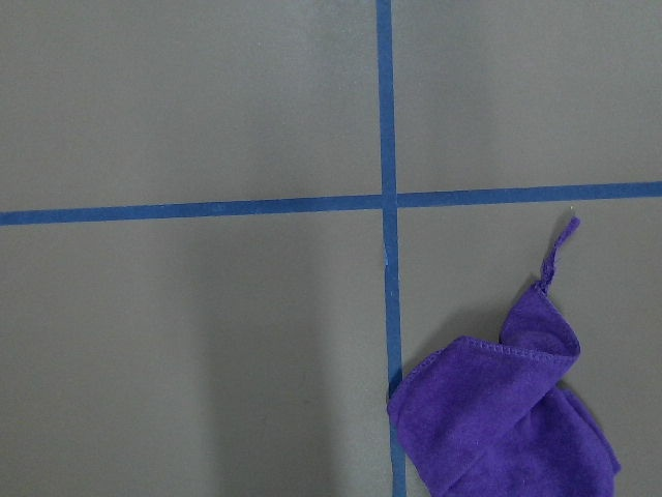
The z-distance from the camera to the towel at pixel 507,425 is 29.6cm.
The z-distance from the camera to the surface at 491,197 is 32.4cm.
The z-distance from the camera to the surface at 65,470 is 35.2cm.
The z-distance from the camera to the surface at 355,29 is 32.8cm.
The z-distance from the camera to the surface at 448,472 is 30.5cm.
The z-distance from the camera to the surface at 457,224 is 32.6cm.
